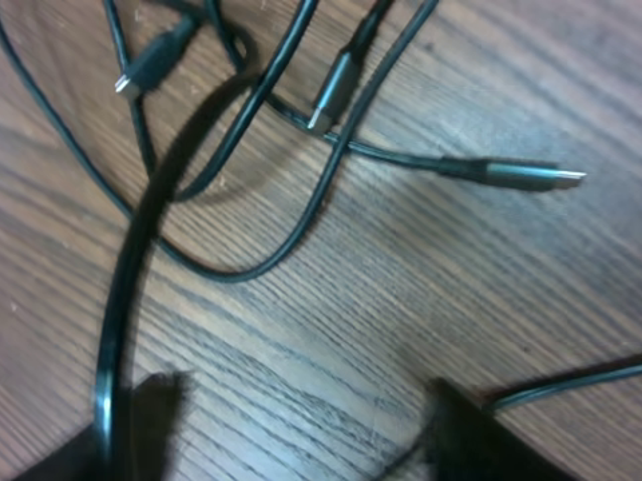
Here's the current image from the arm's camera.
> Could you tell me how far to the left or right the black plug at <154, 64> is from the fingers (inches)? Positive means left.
2.5
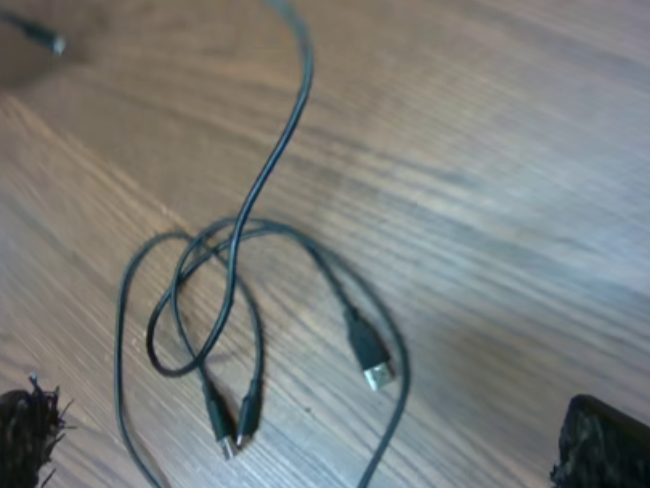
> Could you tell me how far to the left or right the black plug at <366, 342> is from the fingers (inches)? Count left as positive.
-1.3
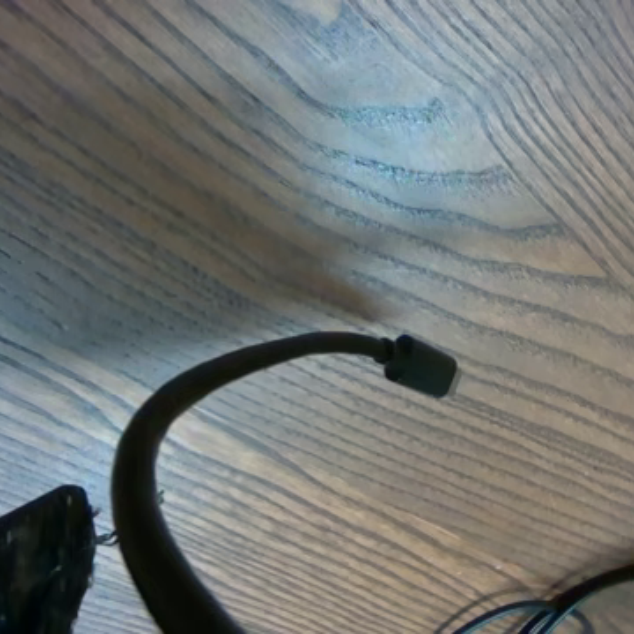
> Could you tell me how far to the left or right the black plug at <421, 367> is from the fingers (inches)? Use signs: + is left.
-0.6
